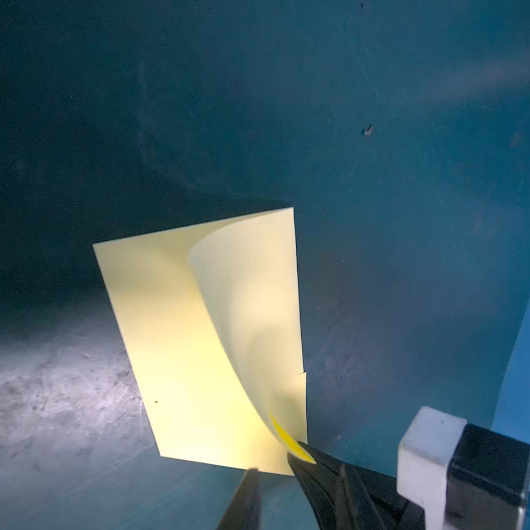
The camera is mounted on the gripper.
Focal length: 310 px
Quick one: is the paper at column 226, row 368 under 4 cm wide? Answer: nope
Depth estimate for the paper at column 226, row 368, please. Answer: 17.4 cm
